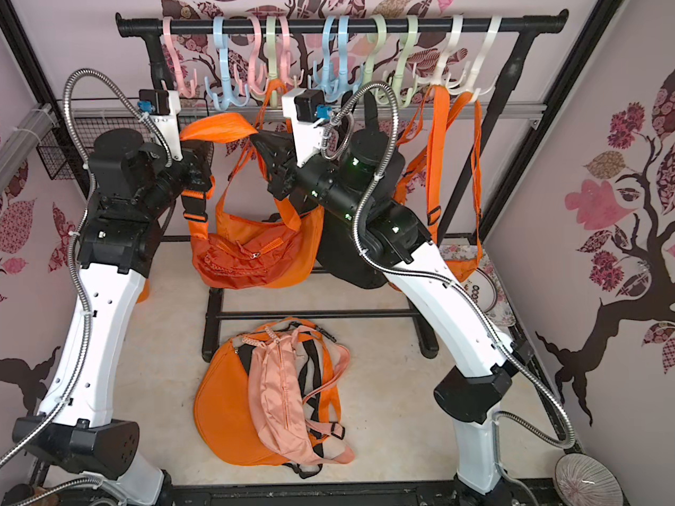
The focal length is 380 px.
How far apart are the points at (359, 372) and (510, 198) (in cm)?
68.8
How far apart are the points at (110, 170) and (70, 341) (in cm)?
19.6
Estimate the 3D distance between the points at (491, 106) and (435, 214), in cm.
20.4
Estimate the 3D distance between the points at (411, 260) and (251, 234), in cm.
45.8
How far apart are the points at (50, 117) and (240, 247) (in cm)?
53.5
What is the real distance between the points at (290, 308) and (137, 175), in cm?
67.8
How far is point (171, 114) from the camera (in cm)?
52.1
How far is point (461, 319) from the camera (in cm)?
48.5
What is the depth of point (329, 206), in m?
0.529
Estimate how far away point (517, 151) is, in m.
1.042
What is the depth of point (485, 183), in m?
1.154
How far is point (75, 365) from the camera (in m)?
0.419
